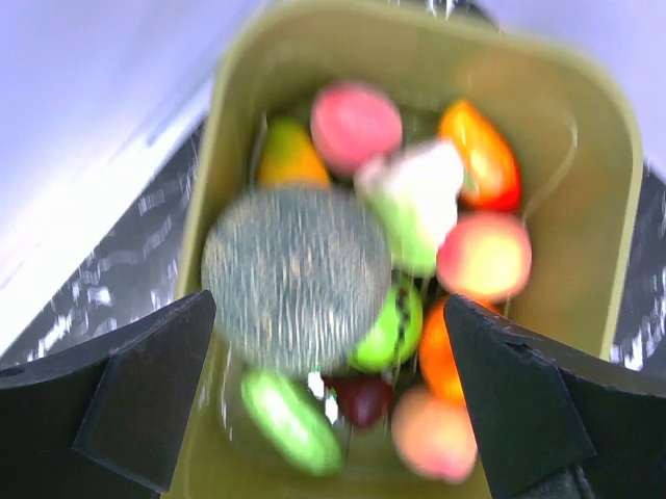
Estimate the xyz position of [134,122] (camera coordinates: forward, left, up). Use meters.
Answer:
(0.383, 0.190, 0.125)

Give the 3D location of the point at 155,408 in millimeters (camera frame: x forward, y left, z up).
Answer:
(105, 47, -40)

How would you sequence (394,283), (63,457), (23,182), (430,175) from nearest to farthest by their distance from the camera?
(63,457) < (430,175) < (394,283) < (23,182)

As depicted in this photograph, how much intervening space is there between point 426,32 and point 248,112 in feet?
0.447

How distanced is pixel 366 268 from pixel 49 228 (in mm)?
324

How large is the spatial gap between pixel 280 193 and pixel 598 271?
22.0 centimetres

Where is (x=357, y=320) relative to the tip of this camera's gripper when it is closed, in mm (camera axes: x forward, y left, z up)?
(72, -14, -17)

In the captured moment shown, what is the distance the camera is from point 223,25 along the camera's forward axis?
1.282 ft

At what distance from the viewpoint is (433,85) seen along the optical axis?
12.99 inches

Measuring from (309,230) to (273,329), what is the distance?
0.056 m

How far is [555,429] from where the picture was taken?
3.09 inches

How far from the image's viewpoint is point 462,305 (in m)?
0.137

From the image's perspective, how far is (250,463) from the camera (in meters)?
0.363

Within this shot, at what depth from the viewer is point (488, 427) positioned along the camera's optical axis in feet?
0.368

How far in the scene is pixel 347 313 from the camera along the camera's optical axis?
21.8cm

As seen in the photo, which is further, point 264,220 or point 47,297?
point 47,297

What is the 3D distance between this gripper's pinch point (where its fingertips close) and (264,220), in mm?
88

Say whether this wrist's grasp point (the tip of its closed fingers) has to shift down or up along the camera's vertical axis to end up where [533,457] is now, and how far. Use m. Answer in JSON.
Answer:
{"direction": "down", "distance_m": 0.025}

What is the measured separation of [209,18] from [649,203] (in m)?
0.506

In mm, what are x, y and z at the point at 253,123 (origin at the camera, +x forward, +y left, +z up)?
(318, 64, 102)

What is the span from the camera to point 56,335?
38.6cm

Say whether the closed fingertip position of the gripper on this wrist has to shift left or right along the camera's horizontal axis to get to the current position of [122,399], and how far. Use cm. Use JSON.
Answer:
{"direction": "left", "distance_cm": 4.5}

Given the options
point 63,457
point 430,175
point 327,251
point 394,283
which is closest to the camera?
point 63,457

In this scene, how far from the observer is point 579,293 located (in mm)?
288

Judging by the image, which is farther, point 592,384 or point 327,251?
point 327,251

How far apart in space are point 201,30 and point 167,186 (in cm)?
15.4

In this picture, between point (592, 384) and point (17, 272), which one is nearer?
point (592, 384)
